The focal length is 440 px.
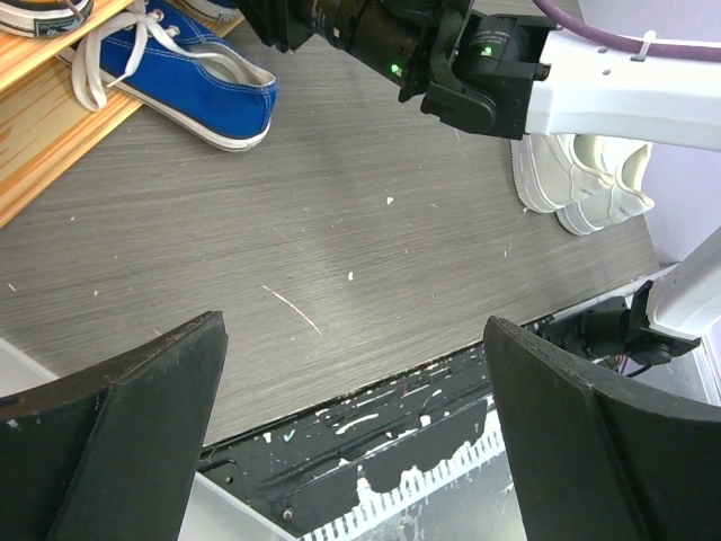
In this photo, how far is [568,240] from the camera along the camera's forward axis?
0.656 metres

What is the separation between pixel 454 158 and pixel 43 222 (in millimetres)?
455

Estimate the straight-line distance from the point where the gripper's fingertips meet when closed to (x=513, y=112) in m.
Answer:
0.228

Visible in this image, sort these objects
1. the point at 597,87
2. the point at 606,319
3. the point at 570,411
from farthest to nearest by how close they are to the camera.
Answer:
1. the point at 606,319
2. the point at 597,87
3. the point at 570,411

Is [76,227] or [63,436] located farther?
[76,227]

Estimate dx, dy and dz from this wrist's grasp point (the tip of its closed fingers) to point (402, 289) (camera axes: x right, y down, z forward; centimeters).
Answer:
(4.9, 0.2, 35.5)

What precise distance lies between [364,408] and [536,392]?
37.1cm

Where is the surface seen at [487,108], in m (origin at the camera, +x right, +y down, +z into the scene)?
(0.086, -0.112, 0.300)

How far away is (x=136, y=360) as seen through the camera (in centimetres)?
9.8

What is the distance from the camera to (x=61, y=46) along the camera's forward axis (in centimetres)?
24.1

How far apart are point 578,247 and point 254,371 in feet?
1.691

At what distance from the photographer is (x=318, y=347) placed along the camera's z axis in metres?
0.446

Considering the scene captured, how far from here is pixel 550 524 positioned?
3.91 inches

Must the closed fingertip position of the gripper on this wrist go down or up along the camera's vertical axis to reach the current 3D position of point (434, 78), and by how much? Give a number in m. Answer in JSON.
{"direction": "up", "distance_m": 0.151}

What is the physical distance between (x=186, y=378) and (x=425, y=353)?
0.413 meters

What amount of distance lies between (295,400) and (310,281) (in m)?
0.119

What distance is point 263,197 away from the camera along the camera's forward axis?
446 mm

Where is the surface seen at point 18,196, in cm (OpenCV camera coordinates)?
(-26.7, -5.9, 33.8)

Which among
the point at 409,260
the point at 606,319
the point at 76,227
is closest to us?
the point at 76,227

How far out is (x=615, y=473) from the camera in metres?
0.075

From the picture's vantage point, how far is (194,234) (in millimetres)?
408

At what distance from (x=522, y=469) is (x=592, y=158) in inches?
21.90

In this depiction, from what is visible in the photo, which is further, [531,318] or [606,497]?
[531,318]

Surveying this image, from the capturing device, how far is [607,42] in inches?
11.05

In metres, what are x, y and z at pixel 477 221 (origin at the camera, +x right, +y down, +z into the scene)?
(0.151, -0.067, 0.576)

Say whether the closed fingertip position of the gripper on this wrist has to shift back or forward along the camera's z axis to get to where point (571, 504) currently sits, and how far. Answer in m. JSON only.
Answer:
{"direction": "back", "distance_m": 0.060}

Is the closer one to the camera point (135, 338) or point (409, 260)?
point (135, 338)
